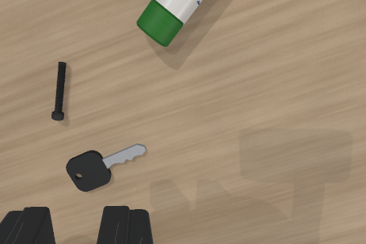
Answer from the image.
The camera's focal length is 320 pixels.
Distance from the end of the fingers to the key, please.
Approximately 0.092 m

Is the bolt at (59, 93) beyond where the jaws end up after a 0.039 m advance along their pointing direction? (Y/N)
Y

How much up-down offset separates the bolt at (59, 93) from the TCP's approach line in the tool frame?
Up 0.011 m

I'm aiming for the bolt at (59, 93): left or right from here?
Left

